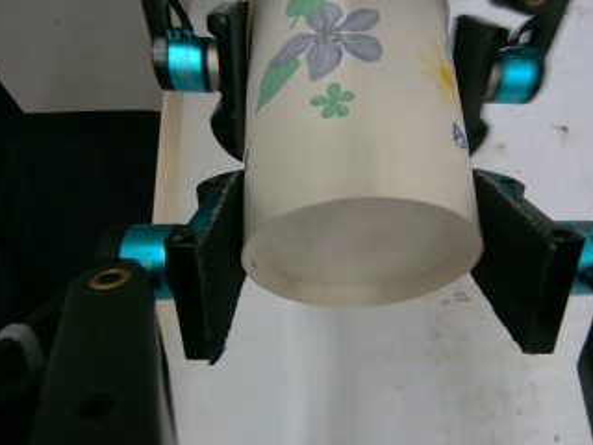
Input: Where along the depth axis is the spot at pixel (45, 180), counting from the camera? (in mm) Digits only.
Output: 391
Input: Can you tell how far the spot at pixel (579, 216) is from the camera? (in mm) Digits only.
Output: 242
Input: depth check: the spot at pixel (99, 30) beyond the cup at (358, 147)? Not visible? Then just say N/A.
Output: yes
